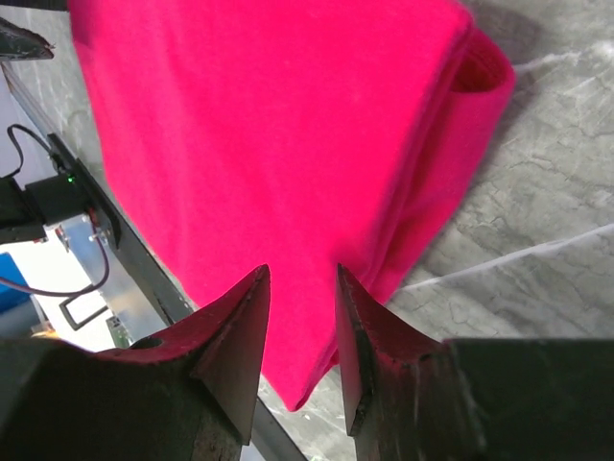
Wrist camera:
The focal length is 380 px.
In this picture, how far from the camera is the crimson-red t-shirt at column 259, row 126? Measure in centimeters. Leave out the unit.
15.4
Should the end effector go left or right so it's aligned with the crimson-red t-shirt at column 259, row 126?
left
